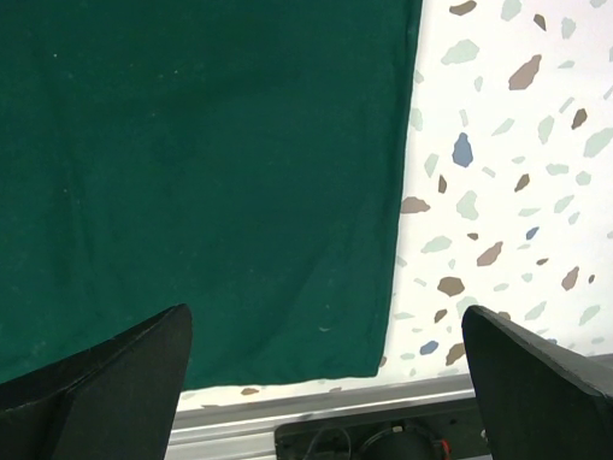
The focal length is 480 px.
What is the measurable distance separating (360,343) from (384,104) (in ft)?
0.564

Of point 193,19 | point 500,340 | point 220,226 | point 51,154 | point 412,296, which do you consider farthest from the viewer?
point 412,296

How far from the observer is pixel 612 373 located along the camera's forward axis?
0.086m

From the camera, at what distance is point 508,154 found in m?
0.290

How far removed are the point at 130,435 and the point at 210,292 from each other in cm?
20.3

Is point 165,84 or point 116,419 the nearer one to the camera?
point 116,419

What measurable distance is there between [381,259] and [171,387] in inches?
7.95

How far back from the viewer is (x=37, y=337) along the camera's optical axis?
1.004ft

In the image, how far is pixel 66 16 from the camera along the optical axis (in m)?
0.227

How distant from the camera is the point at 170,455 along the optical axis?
37.8cm

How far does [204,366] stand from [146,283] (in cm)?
7.8

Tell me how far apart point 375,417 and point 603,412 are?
1.096 ft

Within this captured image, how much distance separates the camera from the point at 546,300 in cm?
35.1

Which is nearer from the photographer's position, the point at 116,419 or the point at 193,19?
the point at 116,419

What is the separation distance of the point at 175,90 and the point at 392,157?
0.124 metres

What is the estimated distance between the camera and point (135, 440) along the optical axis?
0.107 m

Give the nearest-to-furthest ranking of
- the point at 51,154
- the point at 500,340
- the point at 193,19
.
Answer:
the point at 500,340, the point at 193,19, the point at 51,154

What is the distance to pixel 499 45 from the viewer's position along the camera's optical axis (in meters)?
0.258

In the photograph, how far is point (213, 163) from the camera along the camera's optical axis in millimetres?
267

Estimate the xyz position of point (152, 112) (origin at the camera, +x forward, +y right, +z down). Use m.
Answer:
(0.251, -0.079, -0.060)

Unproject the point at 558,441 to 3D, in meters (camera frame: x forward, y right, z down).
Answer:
(0.084, 0.047, 0.040)

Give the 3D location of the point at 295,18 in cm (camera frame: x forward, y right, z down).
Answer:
(23.9, -0.5, -10.3)

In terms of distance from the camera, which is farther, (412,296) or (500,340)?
(412,296)
